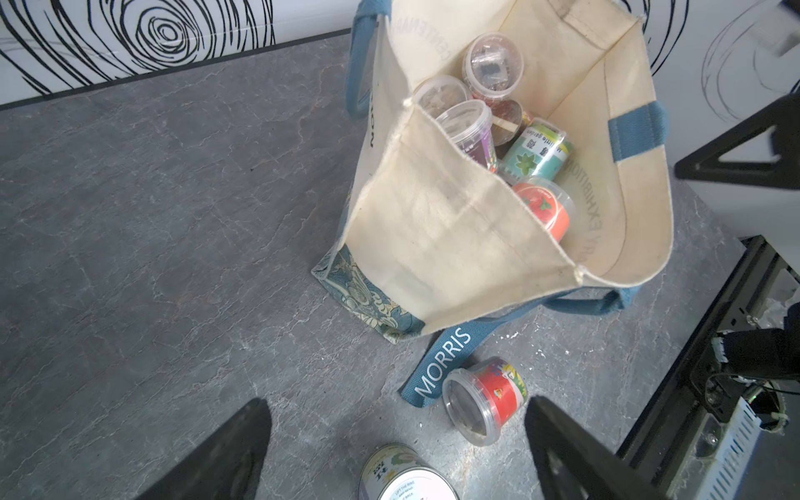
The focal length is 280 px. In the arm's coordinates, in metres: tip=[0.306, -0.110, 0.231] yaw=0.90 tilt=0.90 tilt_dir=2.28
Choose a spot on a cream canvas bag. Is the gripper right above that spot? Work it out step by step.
Cream canvas bag: pixel (432, 225)
Where the gripper would land: (348, 393)
Error right in the image ≈ 0.029 m
Error up in the image ≈ 0.088 m
Image right, in the arm's axes = (cos(yaw), sin(yaw)) = (cos(0.90), sin(0.90)) = (0.622, 0.783)
Image up, in the arm's axes = (-sin(yaw), cos(yaw)) = (-0.783, 0.622)
Move = error right × image right + error up × image up = 0.029 × (0.622, 0.783) + 0.088 × (-0.783, 0.622) = (-0.051, 0.077) m
Target = tip + move = (0.306, -0.110) + (-0.051, 0.077) = (0.255, -0.033) m
Length of the move = √((-0.051)² + 0.077²) = 0.092 m
Lined up (within 0.02 m)? 0.092 ≥ 0.02, so no
